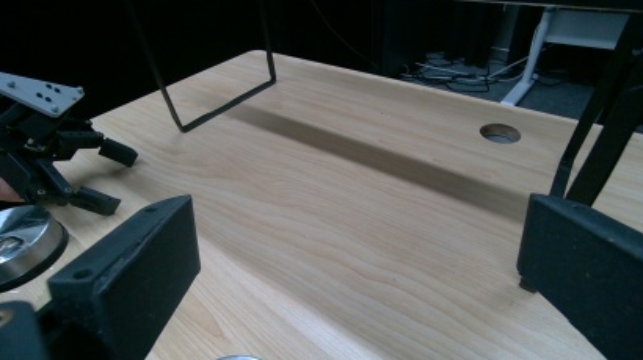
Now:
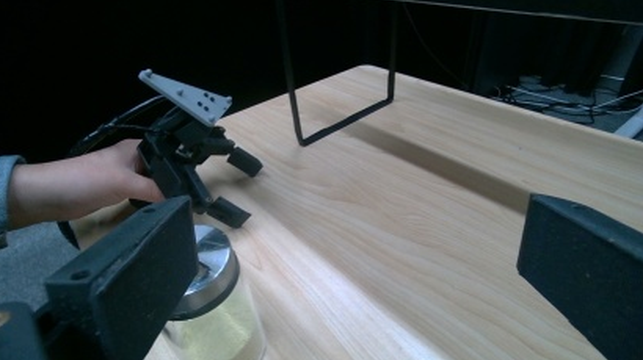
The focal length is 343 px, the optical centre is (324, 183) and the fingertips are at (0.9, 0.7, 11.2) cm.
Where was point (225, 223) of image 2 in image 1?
[93, 211]
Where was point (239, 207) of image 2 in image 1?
[107, 194]
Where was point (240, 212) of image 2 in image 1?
[108, 198]
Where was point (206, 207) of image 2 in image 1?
[67, 198]
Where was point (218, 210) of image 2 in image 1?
[81, 199]
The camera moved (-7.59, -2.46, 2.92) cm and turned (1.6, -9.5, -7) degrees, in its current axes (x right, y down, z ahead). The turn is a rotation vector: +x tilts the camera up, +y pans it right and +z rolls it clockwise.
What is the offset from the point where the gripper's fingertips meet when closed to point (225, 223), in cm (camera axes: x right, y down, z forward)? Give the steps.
Same point in image 1: (93, 211)
Lens distortion: small
With the camera's turn undone = (93, 211) rotated by (-1.6, 9.5, 7) degrees = (166, 195)
Parallax in x = 166 - 225 = -59 px
Pixels from centre = 166 - 324 = -158 px
Depth = (focal length * move right - pixels from centre * move ahead) / parallax = (343 * (-7.59) - (-158) * 2.92) / (-59) = (-2603.37 - (-461.36)) / (-59) = -2142.01 / (-59) = 36.3 cm
Right of the camera = (x - centre x) * depth / focal length = (225 - 324) * 36.3 / 343 = -10.5 cm
Down from the camera = (y - centre y) * depth / focal length = (223 - 183) * 36.3 / 343 = 4.2 cm
From the fingertips = (right, down, depth) - fingertips = (-10.5, 4.2, 36.3) - (0.9, 0.7, 11.2) = (-11.4, 3.5, 25.1) cm
Between the fingers? no
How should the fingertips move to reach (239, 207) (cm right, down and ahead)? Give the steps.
Same point in image 1: (107, 194)
Lens distortion: small
With the camera's turn undone = (107, 194) rotated by (-1.6, 9.5, 7) degrees = (179, 181)
Parallax in x = 179 - 239 = -60 px
Pixels from centre = 179 - 324 = -145 px
Depth = (focal length * move right - pixels from centre * move ahead) / parallax = (343 * (-7.59) - (-145) * 2.92) / (-60) = (-2603.37 - (-423.4)) / (-60) = -2179.97 / (-60) = 36.3 cm
Right of the camera = (x - centre x) * depth / focal length = (239 - 324) * 36.3 / 343 = -9.0 cm
Down from the camera = (y - centre y) * depth / focal length = (207 - 183) * 36.3 / 343 = 2.5 cm
From the fingertips = (right, down, depth) - fingertips = (-9.0, 2.5, 36.3) - (0.9, 0.7, 11.2) = (-9.9, 1.8, 25.1) cm
Between the fingers? no
